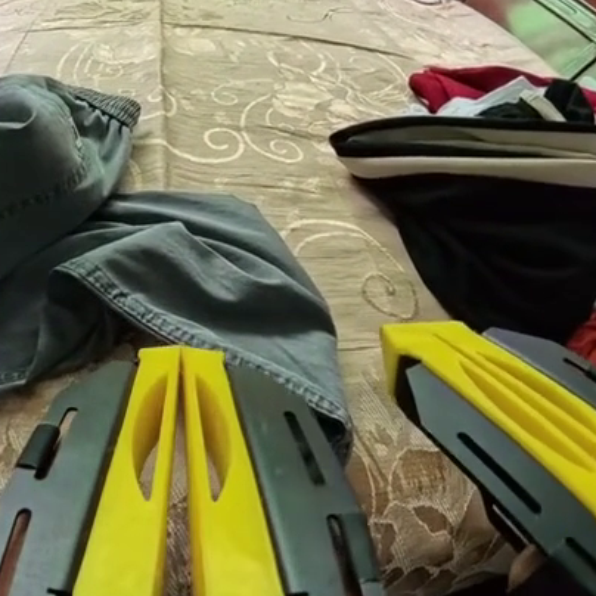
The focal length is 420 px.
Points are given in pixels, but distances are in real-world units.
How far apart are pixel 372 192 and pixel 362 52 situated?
48.3 centimetres

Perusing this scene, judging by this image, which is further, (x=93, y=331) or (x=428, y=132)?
(x=428, y=132)

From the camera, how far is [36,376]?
0.25 meters

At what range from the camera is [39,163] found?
270mm

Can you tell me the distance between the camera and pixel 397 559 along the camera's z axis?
0.28m

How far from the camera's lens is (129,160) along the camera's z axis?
0.41 meters

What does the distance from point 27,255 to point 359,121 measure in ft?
1.67

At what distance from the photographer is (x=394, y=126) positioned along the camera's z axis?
1.577 feet

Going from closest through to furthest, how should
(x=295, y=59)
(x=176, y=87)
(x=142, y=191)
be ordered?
1. (x=142, y=191)
2. (x=176, y=87)
3. (x=295, y=59)

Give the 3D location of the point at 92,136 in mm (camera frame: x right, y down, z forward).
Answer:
(-203, -177, 384)

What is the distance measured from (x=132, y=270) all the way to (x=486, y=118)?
0.41m

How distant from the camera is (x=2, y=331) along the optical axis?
0.26 metres

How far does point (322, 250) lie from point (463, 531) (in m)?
0.29

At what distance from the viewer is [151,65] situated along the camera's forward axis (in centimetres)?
56.9

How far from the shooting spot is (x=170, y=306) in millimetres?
284

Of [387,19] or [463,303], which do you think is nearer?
[463,303]

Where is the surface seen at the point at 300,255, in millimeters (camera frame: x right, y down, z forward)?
(3, -41, 415)

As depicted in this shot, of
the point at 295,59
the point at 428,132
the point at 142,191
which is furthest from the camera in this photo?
the point at 295,59

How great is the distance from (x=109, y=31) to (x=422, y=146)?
589mm

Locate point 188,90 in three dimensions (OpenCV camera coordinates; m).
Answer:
(-0.140, -0.304, 0.555)

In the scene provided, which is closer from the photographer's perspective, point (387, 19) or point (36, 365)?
point (36, 365)

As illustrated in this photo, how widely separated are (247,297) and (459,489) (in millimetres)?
231

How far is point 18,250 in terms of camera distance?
290 mm
